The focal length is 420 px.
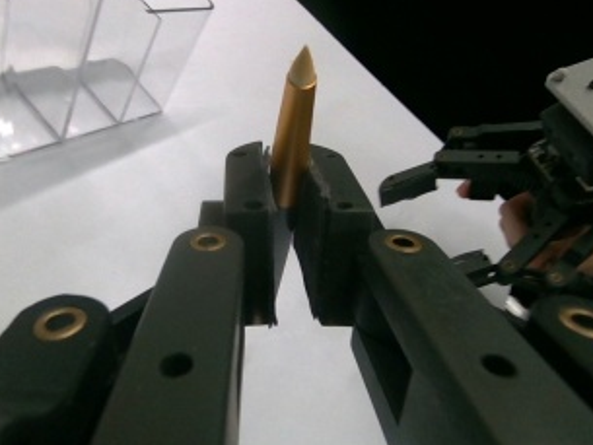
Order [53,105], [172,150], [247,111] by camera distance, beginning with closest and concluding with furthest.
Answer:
[53,105], [172,150], [247,111]

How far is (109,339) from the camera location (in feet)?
0.20

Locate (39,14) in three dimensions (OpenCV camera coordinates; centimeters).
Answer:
(-9.9, -8.1, 15.3)

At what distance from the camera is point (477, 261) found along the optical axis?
0.25 metres

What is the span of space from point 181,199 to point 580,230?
0.769 ft

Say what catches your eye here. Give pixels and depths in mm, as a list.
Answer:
- gold pen (292,123): 97 mm

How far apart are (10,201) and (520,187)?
0.960ft

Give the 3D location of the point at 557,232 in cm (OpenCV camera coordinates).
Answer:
(14.5, 0.5, 25.0)

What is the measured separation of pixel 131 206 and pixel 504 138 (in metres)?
0.24

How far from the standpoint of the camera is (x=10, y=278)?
176 millimetres

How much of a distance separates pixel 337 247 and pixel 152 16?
0.18 meters

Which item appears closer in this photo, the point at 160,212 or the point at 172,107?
the point at 160,212

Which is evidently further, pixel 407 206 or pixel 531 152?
pixel 407 206

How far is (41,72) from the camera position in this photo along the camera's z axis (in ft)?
0.58

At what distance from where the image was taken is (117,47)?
7.95 inches

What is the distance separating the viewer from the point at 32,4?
0.485 ft

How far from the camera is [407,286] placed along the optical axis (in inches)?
2.77

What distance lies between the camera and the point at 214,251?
0.252 feet
